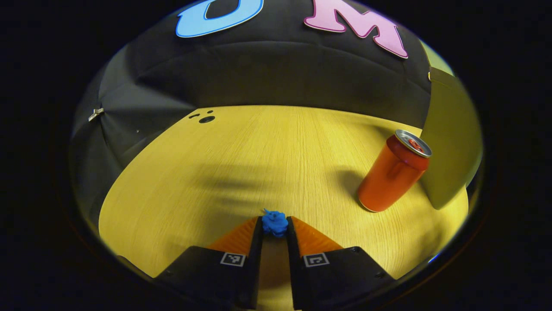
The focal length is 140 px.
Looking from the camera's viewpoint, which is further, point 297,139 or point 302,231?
point 297,139

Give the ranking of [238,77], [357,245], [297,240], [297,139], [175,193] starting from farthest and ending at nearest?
[238,77]
[297,139]
[175,193]
[357,245]
[297,240]

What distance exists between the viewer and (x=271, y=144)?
11.11 inches

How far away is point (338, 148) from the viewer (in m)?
0.276

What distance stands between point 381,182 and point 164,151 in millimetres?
431

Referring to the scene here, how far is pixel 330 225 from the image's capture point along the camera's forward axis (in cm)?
14.6

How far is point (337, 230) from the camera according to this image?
13.9cm

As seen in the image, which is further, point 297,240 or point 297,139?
point 297,139

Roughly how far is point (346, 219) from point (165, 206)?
0.264 m

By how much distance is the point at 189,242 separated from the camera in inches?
4.55

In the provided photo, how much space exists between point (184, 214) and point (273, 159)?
0.179 m

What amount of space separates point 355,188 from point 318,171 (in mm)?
71

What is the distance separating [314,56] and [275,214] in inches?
17.09

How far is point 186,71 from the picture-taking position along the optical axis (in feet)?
1.059

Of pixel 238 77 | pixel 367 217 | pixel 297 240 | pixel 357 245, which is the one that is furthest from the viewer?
pixel 238 77

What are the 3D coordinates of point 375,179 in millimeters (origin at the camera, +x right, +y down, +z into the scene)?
(113, 27, 133)

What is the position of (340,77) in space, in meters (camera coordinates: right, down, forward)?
(0.191, -0.284, 0.332)

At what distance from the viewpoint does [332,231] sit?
0.139m

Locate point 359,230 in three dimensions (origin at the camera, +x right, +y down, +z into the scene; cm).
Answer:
(10.4, 10.3, 13.5)

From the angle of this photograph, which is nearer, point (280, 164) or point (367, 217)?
point (367, 217)

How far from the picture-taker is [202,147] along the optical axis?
0.275 m

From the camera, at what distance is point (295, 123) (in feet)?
1.202

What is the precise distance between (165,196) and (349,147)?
14.75 inches
